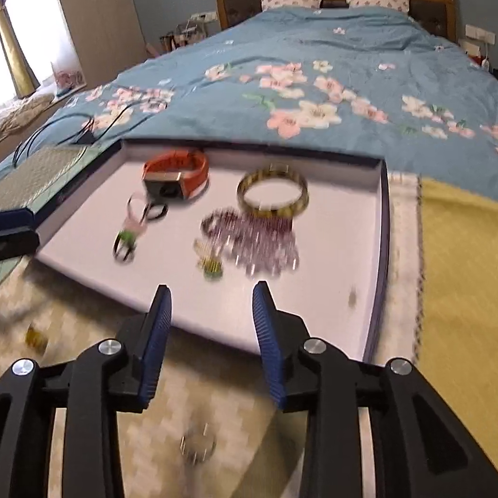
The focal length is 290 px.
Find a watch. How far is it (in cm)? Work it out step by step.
Pixel: (175, 175)
Edges: (142, 179), (207, 172)
Apparent size = √((207 − 142)² + (179 − 172)²) = 65 px
Actual size ≈ 6.2 cm
Depth = focal length × actual size / apparent size = 290 × 6.2 / 65 = 27.7 cm
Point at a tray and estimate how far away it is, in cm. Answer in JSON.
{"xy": [337, 287], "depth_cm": 17.6}
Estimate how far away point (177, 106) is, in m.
0.602
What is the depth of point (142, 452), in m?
0.121
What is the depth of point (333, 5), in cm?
142.2
